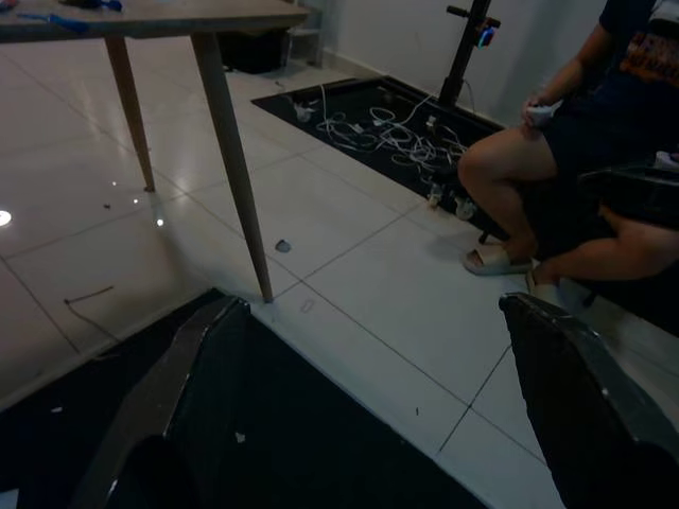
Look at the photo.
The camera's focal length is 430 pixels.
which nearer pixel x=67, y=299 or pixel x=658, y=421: pixel x=658, y=421
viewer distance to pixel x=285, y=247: 53 inches
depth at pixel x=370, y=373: 41 inches
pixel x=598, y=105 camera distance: 47 inches
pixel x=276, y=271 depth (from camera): 49 inches
